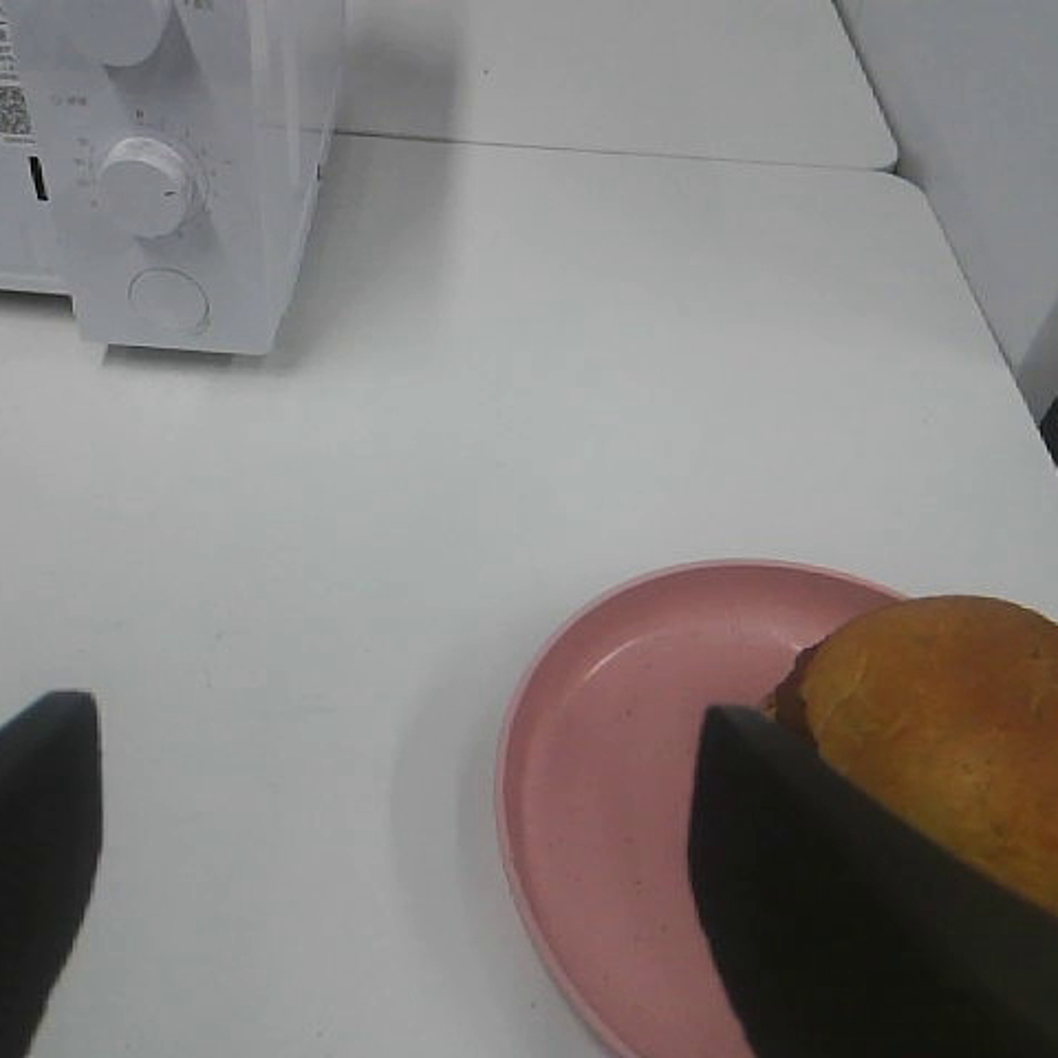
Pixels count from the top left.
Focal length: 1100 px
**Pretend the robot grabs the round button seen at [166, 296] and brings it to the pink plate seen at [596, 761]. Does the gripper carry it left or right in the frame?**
right

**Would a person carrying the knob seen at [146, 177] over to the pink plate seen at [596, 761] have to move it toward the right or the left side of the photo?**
right

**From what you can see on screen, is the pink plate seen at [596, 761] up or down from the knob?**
down

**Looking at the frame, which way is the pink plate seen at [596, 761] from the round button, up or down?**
down

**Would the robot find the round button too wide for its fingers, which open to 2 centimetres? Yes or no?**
yes

